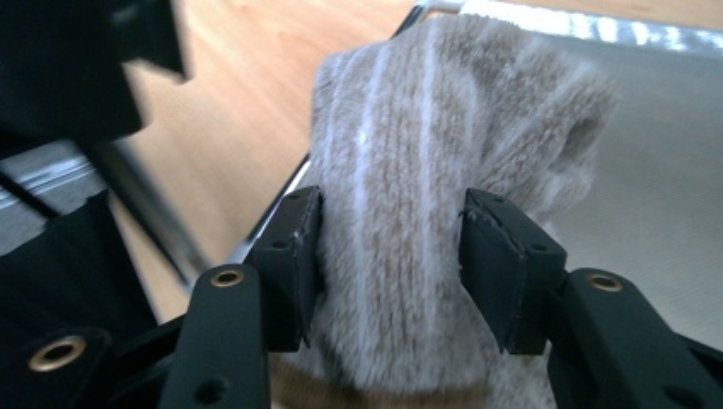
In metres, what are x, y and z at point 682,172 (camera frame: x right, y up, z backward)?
(0.147, 0.014, -0.168)

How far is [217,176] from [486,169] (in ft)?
0.415

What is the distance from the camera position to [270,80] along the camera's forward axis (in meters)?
0.225

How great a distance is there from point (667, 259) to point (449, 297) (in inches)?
4.33

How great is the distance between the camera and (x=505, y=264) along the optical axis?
0.076 m

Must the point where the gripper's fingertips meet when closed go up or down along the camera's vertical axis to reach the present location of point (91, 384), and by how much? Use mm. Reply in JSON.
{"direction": "down", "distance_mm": 18}

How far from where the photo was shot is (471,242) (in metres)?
0.089

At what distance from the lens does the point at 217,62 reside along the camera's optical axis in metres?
0.241

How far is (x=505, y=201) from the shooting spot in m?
0.090

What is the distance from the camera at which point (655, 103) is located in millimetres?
200

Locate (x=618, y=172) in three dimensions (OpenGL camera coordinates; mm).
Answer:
(118, 14, -169)

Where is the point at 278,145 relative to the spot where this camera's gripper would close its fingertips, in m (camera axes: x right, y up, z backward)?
(-0.050, 0.036, -0.075)

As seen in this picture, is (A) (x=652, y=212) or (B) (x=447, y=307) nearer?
(B) (x=447, y=307)

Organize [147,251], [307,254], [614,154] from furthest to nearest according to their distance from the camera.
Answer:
[614,154] → [147,251] → [307,254]

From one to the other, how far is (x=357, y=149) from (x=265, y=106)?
13.1cm

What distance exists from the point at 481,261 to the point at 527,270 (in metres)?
0.015

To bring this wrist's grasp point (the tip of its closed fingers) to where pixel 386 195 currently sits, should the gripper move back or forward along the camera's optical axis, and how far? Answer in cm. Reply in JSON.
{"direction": "back", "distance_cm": 2.3}

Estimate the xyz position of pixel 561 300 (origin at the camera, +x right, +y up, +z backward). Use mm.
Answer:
(36, -17, -66)

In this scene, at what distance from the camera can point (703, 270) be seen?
137mm

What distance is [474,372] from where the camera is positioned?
0.281ft

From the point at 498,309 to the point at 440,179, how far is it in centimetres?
3.2

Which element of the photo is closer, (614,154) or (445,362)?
(445,362)

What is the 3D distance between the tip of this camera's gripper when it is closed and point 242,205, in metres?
0.080

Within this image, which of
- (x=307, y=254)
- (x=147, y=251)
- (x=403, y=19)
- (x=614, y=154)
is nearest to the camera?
(x=307, y=254)

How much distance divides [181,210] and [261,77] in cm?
10.4

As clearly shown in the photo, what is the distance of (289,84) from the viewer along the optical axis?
0.222m
